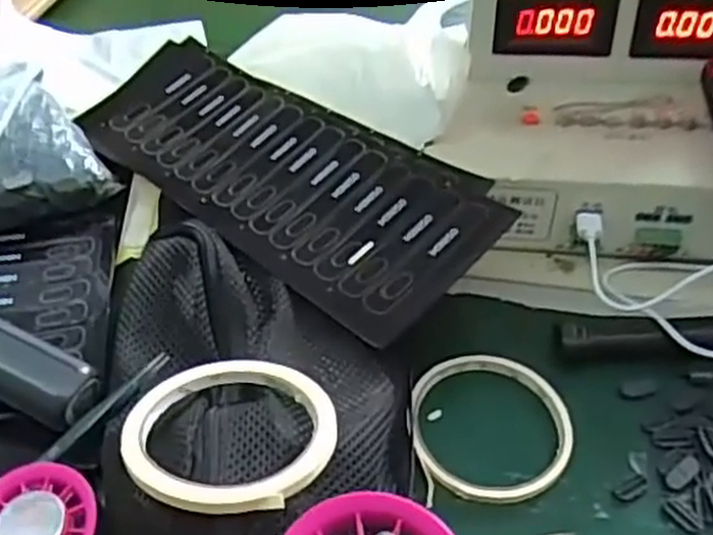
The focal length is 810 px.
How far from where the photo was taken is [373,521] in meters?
0.229

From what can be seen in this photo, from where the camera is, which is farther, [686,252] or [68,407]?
[686,252]

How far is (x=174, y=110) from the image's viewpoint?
1.887 feet

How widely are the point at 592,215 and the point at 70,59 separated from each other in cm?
46.4

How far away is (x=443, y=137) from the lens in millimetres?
517

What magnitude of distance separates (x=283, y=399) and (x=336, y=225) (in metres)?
0.136

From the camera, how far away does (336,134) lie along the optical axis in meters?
0.531

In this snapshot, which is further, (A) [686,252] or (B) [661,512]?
(A) [686,252]

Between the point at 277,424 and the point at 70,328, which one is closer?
the point at 277,424

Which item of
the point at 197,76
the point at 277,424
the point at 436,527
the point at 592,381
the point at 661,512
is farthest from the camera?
the point at 197,76

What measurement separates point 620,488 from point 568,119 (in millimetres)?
241

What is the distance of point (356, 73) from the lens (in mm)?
554

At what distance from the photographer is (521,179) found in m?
0.493

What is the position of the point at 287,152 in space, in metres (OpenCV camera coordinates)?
(-0.046, -0.075, 0.529)

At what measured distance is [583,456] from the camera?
42.4 centimetres

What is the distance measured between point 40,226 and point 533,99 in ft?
1.132

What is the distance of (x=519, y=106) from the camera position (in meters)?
0.551

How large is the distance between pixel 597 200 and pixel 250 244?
21.1cm

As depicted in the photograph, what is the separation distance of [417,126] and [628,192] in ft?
0.437

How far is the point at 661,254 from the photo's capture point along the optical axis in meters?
0.508

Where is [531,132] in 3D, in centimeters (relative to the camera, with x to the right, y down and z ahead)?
(11.2, -8.6, 52.9)

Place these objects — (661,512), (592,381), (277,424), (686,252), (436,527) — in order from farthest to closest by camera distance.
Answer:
(686,252) → (592,381) → (661,512) → (277,424) → (436,527)

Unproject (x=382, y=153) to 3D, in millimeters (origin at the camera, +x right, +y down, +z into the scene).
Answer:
(16, -72, 513)
